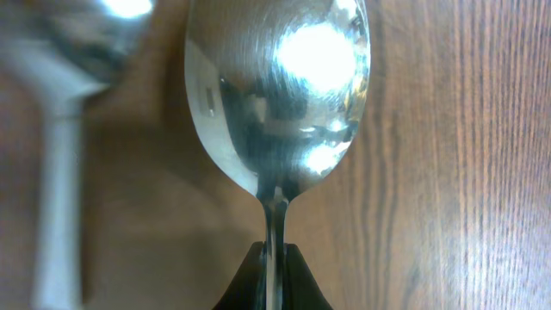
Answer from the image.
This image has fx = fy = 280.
Could you estimate how far the spot at pixel (167, 41) is from the camera in cm? A rough figure will do.
9 cm.
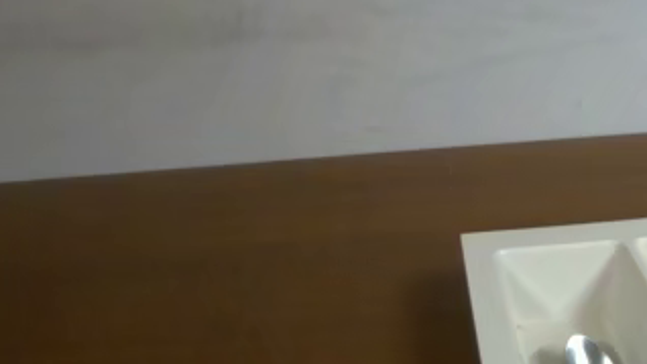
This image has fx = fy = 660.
Could you estimate how far the spot at pixel (434, 29) is from the camera in cm? A rough figure will do.
58 cm.
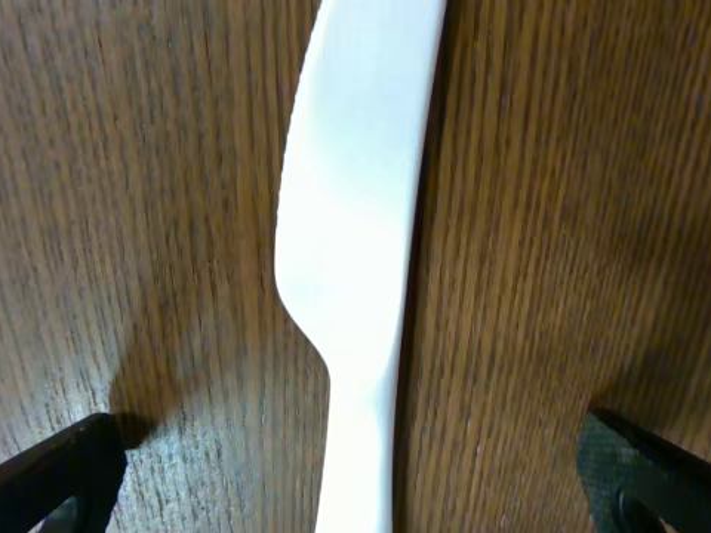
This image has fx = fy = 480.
Could you estimate how far the spot at pixel (331, 31) is from the camera in cm? A rough figure will do.
7 cm.
